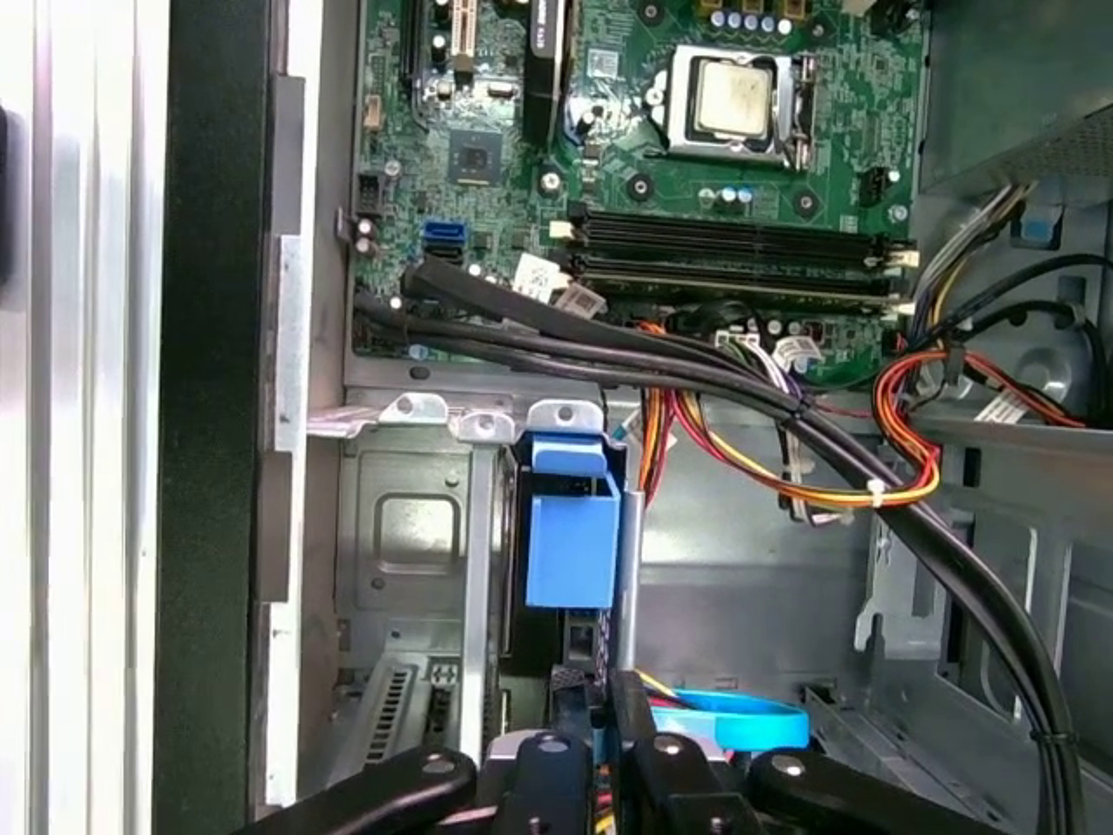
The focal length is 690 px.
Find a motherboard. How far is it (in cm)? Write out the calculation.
Position in the image: (686, 152)
Endpoints: (354, 173), (912, 194)
Size in pixels = √((912 - 354)² + (194 - 173)²) = 558 px
Real size ≈ 24.6 cm
Distance = focal length × real size / size in pixels = 690 × 24.6 / 558 = 30.4 cm
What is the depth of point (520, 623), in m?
0.16
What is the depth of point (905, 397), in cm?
30.1
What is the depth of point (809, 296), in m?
0.28
